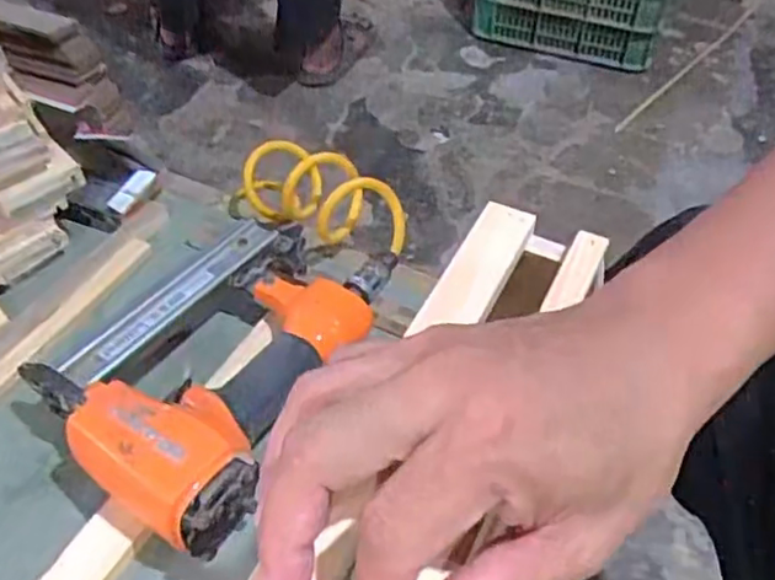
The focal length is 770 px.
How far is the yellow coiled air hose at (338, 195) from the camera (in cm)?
62.7
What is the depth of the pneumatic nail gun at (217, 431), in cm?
51.9
